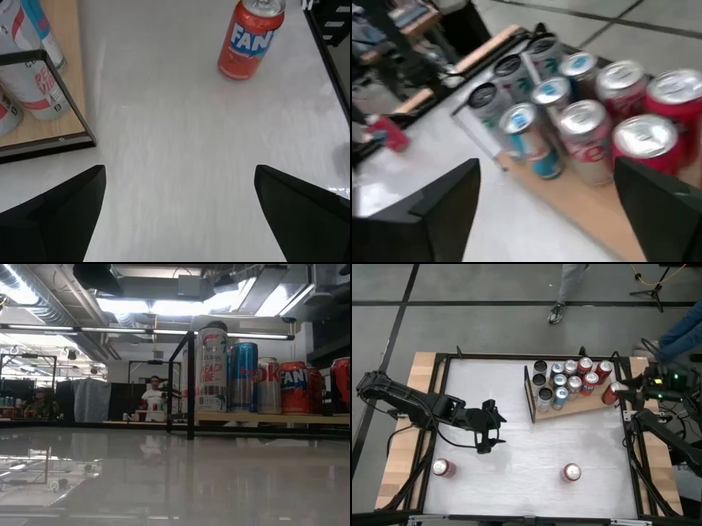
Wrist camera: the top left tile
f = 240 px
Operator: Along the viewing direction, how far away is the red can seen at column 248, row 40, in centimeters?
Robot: around 32.3 cm
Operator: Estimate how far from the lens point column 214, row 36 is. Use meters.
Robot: around 0.443 m
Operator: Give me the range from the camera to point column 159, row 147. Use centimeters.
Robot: around 33.7 cm
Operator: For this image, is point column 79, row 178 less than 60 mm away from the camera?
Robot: no
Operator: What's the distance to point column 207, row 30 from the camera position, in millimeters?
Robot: around 450 mm
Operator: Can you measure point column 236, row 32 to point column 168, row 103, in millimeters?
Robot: around 138 mm
